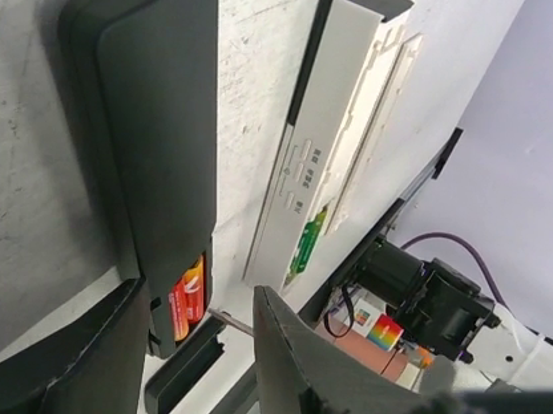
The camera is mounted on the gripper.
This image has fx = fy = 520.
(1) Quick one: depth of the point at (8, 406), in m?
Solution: around 0.056 m
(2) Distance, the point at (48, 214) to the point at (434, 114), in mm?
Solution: around 482 mm
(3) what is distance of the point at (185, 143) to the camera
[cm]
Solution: around 12.4 cm
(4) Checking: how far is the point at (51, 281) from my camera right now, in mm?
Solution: around 127 mm
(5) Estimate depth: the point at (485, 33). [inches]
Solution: around 21.1 in
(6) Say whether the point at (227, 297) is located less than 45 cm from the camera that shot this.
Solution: yes
